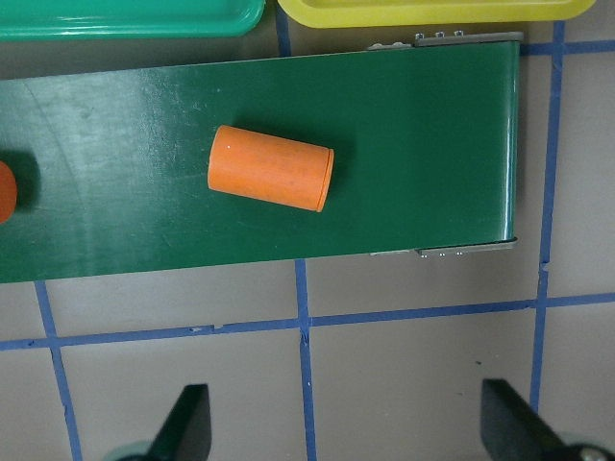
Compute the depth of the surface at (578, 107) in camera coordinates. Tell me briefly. The camera is separated from the surface at (578, 107) by 0.401m.
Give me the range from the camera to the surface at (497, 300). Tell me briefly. Measured from the camera, the surface at (497, 300) is 0.444m away.
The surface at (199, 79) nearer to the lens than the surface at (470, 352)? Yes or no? yes
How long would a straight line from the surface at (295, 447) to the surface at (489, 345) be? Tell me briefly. From the surface at (295, 447) to the surface at (489, 345) it is 0.230m.
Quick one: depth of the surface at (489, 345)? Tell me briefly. The distance between the lens and the surface at (489, 345) is 0.455m.
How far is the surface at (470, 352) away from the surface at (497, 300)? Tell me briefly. distance from the surface at (470, 352) to the surface at (497, 300) is roughly 0.062m
